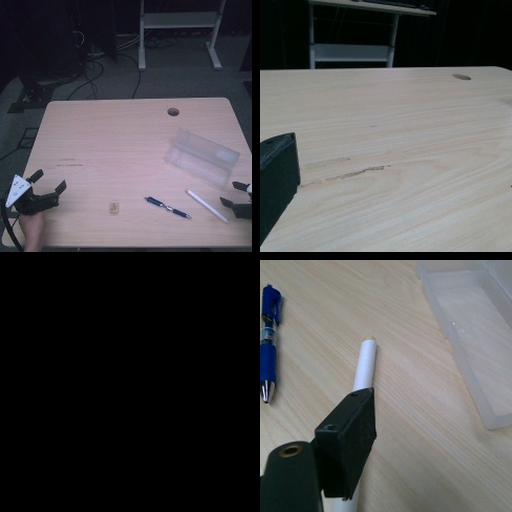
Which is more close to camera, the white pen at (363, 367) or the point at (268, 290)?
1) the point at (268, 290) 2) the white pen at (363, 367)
2)
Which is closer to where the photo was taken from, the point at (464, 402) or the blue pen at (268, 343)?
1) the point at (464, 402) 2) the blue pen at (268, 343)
1)
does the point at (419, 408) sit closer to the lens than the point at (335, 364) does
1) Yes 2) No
1)
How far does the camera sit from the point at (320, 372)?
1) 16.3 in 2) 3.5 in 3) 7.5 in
3)
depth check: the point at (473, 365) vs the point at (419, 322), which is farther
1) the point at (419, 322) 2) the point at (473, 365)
1)
